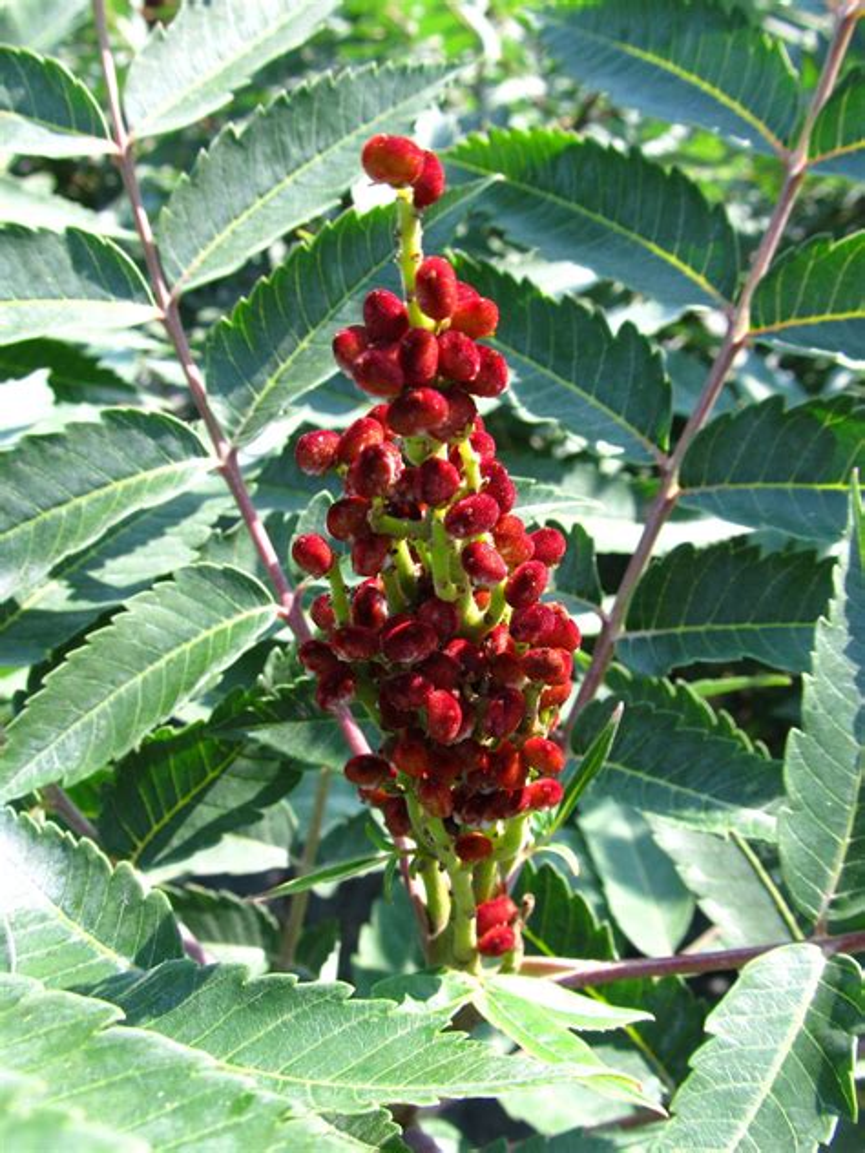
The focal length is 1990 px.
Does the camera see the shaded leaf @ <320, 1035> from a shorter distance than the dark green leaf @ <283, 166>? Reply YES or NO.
YES

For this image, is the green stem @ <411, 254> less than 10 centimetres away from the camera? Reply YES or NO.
NO

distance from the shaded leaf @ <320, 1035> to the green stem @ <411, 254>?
98 millimetres

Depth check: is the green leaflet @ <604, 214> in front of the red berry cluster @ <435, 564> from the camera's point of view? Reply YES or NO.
NO

